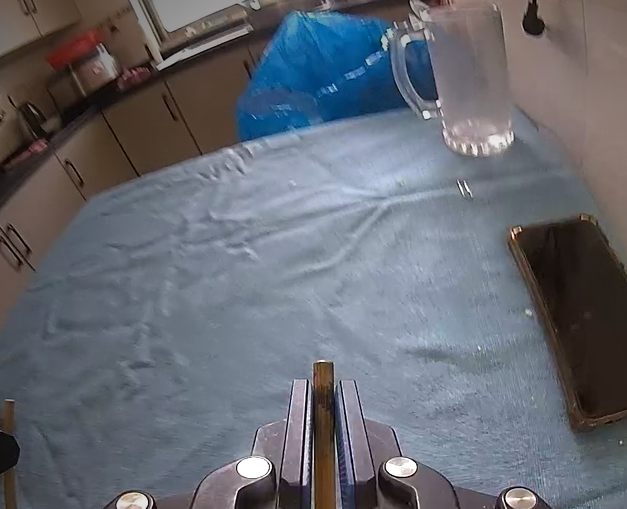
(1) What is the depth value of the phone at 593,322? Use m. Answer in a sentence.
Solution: Its depth is about 0.191 m.
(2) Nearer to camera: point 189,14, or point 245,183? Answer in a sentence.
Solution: Point 245,183 sits closer.
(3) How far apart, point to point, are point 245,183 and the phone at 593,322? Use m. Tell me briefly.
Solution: Best guess: 0.388 m.
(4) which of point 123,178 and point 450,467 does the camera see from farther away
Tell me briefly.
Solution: point 123,178
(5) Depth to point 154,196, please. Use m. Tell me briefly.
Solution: 0.520 m from the camera.
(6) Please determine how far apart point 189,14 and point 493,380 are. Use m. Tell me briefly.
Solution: Just about 2.196 m.
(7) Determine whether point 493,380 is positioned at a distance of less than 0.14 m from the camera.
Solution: no
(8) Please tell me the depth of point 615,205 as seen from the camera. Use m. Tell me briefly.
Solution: 0.384 m or so.
